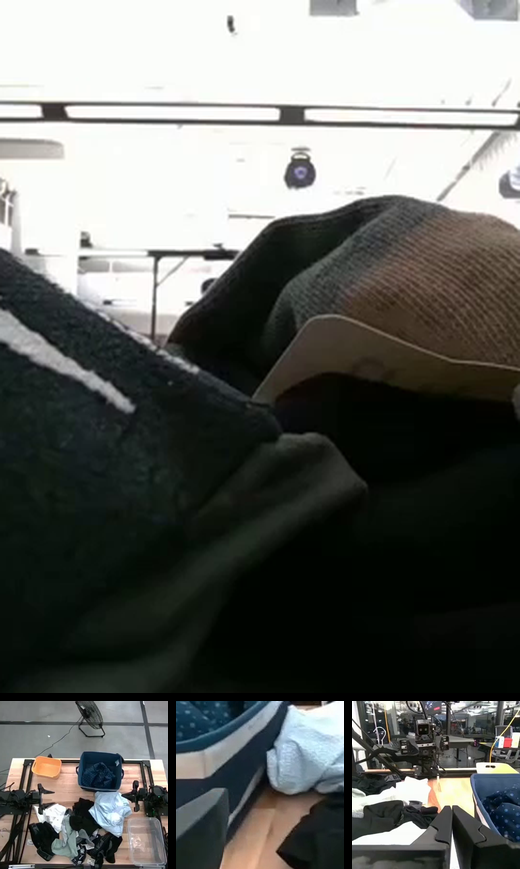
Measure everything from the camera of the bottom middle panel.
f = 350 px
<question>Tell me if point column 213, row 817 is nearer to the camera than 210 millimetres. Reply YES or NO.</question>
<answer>YES</answer>
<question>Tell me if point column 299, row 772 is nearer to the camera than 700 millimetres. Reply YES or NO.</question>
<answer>YES</answer>
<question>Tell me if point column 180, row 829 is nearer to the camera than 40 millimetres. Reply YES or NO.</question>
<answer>NO</answer>
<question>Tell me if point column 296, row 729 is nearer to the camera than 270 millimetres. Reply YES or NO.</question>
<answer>NO</answer>
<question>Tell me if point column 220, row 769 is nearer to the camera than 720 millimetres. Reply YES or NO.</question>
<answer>YES</answer>
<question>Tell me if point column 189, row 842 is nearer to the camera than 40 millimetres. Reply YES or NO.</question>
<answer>NO</answer>
